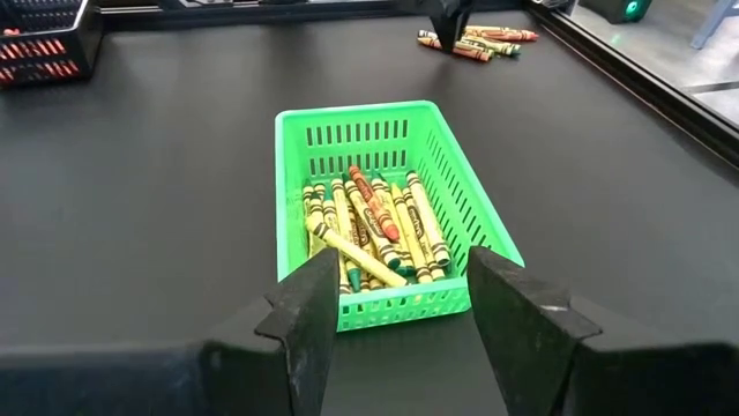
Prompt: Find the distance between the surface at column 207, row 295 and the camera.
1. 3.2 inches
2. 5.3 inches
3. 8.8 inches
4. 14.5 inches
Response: 3

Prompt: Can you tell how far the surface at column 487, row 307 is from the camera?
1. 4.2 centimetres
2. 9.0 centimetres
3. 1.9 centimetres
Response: 2

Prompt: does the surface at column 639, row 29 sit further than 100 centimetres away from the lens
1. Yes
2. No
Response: 1

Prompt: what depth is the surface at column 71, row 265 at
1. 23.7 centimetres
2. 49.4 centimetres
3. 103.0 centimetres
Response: 1

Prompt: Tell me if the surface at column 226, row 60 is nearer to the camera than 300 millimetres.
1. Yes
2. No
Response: 2

